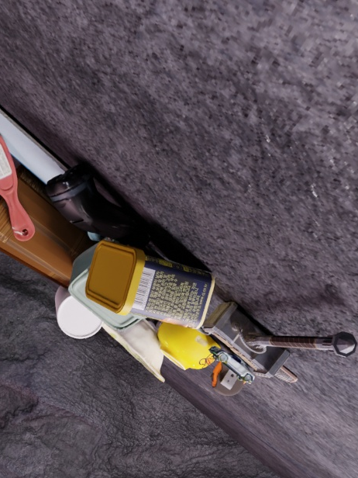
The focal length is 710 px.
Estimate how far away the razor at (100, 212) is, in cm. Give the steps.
Edges: (67, 169), (142, 248)
Physical span across the view ~ 12.6 cm
Apparent span = sqrt((142 - 67)**2 + (248 - 169)**2) = 109 px
Depth = focal length * physical span / apparent span = 710 * 12.6 / 109 = 82.1 cm
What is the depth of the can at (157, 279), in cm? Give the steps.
Edges: (88, 271), (209, 303)
Physical span across the view ~ 14.9 cm
Apparent span = sqrt((209 - 88)**2 + (303 - 271)**2) = 125 px
Depth = focal length * physical span / apparent span = 710 * 14.9 / 125 = 84.6 cm
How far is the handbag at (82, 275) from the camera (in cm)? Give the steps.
Edges: (83, 251), (123, 328)
Physical span across the view ~ 12.7 cm
Apparent span = sqrt((123 - 83)**2 + (328 - 251)**2) = 87 px
Depth = focal length * physical span / apparent span = 710 * 12.7 / 87 = 103.6 cm
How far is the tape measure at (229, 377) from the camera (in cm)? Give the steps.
Edges: (213, 368), (241, 389)
Physical span across the view ~ 6.1 cm
Apparent span = sqrt((241 - 213)**2 + (389 - 368)**2) = 35 px
Depth = focal length * physical span / apparent span = 710 * 6.1 / 35 = 123.7 cm
